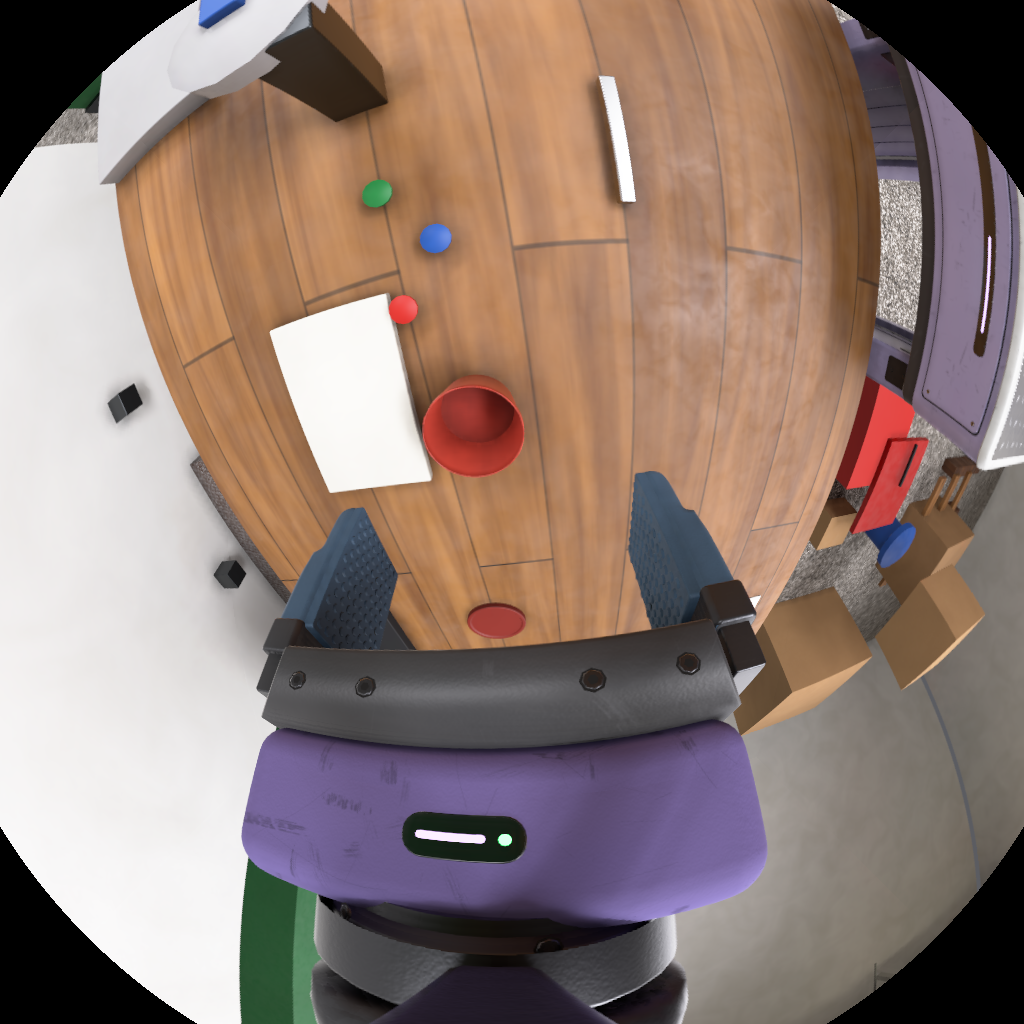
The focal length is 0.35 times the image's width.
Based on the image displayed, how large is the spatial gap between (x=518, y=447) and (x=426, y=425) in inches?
3.30

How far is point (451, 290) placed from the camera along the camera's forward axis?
0.890 feet

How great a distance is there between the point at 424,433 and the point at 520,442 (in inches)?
3.34

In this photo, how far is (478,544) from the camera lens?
1.513 feet

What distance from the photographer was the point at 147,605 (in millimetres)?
451

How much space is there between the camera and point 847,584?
1844mm

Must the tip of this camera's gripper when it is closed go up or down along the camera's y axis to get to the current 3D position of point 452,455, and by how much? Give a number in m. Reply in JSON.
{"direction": "up", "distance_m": 0.061}

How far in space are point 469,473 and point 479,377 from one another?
0.291 feet

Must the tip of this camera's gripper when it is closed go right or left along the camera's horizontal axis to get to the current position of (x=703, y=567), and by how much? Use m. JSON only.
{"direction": "right", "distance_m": 0.050}

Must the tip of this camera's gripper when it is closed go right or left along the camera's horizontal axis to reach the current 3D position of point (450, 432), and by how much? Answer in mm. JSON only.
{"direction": "left", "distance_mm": 58}

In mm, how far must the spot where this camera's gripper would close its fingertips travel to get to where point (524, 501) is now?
288

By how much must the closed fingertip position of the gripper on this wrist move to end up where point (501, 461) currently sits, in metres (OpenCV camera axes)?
(-0.006, -0.054, 0.202)

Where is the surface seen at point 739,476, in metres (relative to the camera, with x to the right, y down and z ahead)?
(0.287, -0.045, 0.394)

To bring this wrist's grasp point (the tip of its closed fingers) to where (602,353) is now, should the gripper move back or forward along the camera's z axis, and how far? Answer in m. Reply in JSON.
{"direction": "forward", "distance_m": 0.177}

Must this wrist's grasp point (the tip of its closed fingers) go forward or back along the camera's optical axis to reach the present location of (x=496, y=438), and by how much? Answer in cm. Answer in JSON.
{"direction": "forward", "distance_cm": 23.3}

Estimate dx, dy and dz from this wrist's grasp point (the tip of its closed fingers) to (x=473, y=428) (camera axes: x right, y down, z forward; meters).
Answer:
(-0.035, -0.091, 0.225)

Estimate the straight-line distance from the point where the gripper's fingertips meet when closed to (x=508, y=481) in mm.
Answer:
272

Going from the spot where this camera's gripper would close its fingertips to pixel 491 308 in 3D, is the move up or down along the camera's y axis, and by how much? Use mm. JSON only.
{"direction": "up", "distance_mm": 185}

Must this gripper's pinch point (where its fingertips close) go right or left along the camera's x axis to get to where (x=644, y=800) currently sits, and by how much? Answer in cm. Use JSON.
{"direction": "right", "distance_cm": 2.3}

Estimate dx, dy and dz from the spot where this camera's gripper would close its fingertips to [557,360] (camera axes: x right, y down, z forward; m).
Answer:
(0.046, -0.147, 0.183)
